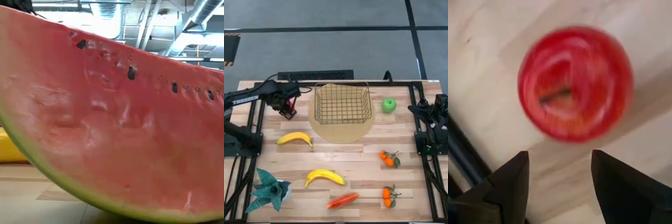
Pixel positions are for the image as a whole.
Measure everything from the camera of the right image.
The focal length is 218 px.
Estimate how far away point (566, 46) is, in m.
0.13
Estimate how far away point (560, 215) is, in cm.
24.2
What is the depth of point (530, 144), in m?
0.23
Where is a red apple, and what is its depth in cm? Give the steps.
Location: (576, 84)
Edges: (536, 43), (615, 122)
Size in pixels = √((615 - 536)² + (122 - 43)²) = 112 px
Real size ≈ 7.1 cm
Distance from the camera = focal length · real size / size in pixels = 218 · 7.1 / 112 = 13.8 cm
